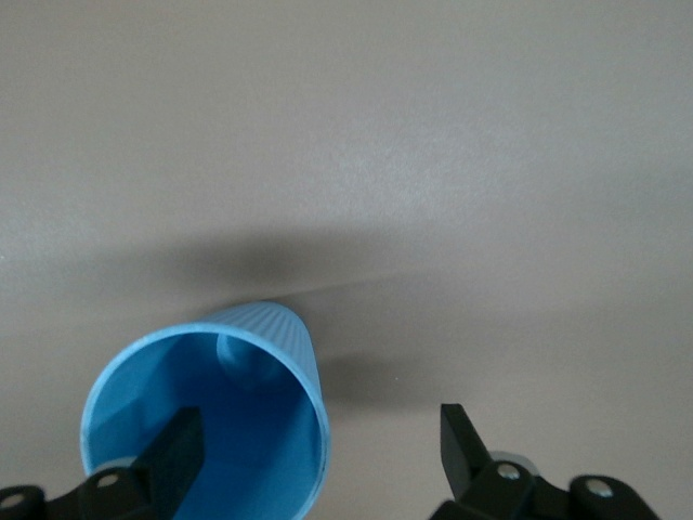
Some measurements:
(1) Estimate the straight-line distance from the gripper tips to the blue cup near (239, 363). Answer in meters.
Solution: 0.098 meters
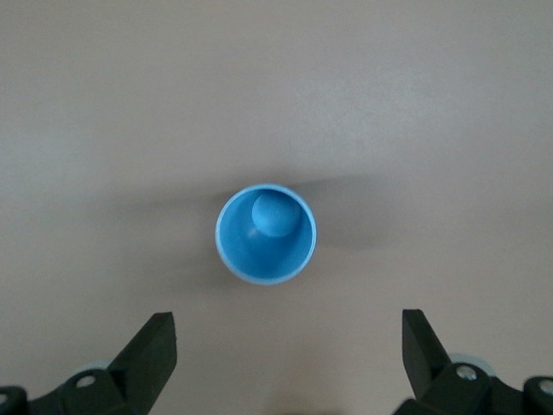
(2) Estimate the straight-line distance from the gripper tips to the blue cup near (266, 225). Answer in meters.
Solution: 0.273 meters
